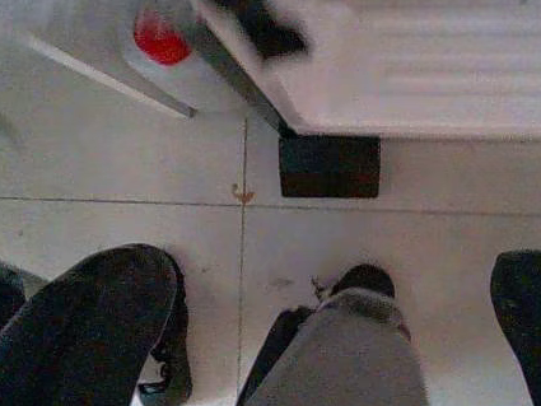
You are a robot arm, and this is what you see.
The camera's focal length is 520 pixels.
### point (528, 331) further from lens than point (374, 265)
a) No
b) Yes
a)

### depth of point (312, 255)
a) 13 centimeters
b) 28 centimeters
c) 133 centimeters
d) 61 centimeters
d)

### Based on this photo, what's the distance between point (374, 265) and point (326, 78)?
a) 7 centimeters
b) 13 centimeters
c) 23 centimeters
c)

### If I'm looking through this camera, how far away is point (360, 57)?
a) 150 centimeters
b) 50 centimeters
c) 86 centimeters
b)

